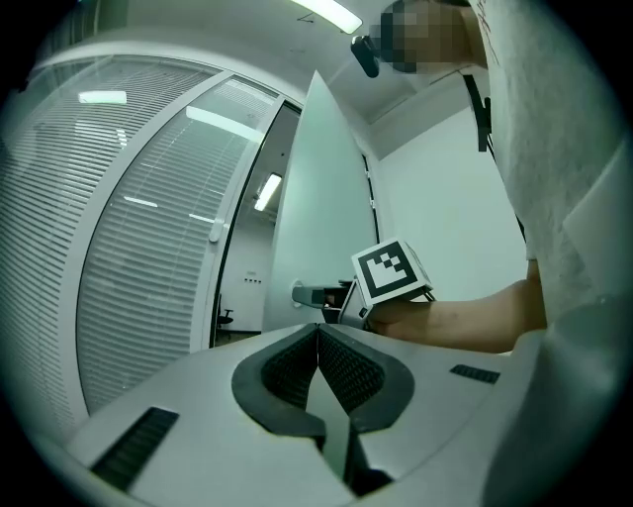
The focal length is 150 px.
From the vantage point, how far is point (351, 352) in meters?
0.07

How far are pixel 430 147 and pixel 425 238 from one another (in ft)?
2.98

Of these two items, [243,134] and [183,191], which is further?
[243,134]

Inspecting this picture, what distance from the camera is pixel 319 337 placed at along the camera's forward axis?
9.7cm

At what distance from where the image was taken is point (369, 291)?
0.483 ft

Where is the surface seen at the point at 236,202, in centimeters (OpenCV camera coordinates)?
(-27.5, -17.2, 46.2)

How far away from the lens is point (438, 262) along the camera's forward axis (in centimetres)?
81.3

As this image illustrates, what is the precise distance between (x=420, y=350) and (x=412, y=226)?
1.19 m

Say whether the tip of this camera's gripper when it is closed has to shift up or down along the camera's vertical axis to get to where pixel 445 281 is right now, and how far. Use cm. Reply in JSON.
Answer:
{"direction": "down", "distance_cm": 12.8}

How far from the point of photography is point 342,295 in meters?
0.19

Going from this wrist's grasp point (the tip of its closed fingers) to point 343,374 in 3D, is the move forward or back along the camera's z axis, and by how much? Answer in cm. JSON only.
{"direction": "back", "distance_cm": 3.6}

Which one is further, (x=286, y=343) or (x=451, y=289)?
(x=451, y=289)

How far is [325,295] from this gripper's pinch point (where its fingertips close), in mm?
90

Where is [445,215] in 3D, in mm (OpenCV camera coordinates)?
(890, -259, 833)

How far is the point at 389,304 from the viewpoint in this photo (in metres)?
0.15

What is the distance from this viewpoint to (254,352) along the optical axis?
0.07 m

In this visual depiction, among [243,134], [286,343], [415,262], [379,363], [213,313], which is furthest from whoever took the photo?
[243,134]

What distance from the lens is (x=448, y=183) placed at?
2.761 ft

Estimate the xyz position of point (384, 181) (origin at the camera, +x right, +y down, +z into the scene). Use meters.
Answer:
(0.658, -0.697, 1.313)

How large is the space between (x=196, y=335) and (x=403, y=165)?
1.79 meters

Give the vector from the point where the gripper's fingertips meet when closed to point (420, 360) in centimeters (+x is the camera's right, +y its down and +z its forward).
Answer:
(4.0, -0.3, -5.8)

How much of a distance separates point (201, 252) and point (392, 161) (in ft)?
5.67

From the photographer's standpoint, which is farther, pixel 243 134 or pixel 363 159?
pixel 363 159

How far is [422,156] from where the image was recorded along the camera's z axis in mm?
1047

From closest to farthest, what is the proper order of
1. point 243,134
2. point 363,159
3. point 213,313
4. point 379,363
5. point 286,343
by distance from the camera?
point 379,363 → point 286,343 → point 213,313 → point 243,134 → point 363,159

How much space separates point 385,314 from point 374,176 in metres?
1.37

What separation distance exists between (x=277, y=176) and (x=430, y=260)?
2273 mm
